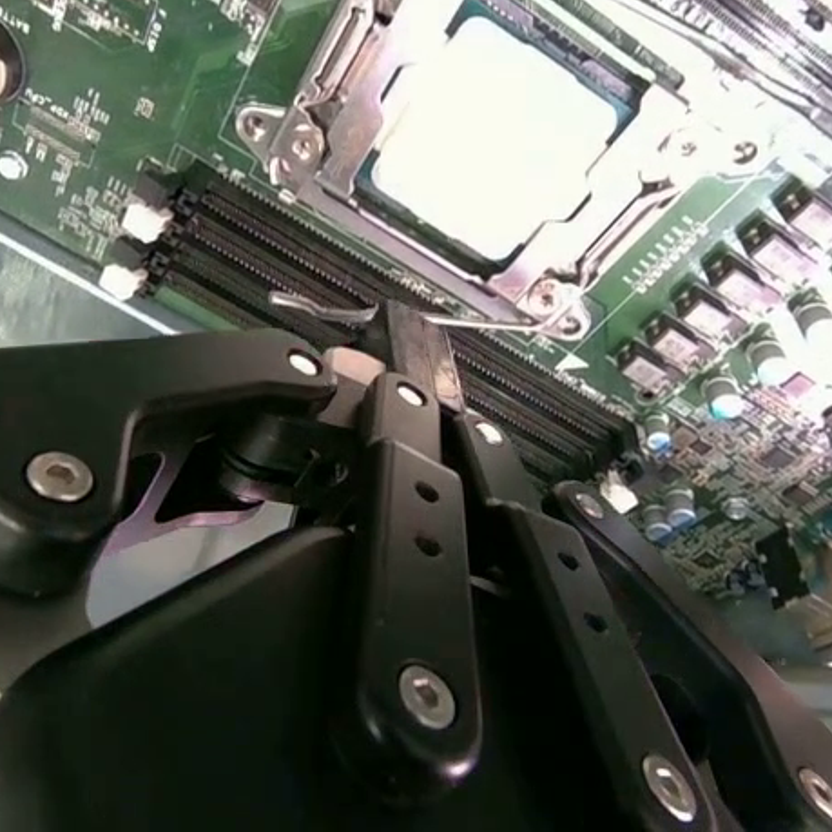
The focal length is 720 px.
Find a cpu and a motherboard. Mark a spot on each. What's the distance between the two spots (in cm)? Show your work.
Cpu: pixel (495, 133), depth ~ 15.5 cm
Motherboard: pixel (100, 51), depth ~ 16.8 cm
Difference in the image plane ~ 9.3 cm
Depth difference = 16.8 - 15.5 = 1.3 cm
Total distance = sqrt(difference in the image plane**2 + depth difference**2) = sqrt(9.3**2 + 1.3**2) = 9.4 cm
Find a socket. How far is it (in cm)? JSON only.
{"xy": [314, 91], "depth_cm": 15.8}
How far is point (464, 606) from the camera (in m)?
0.079
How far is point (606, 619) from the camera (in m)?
0.088
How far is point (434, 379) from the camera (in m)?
0.139
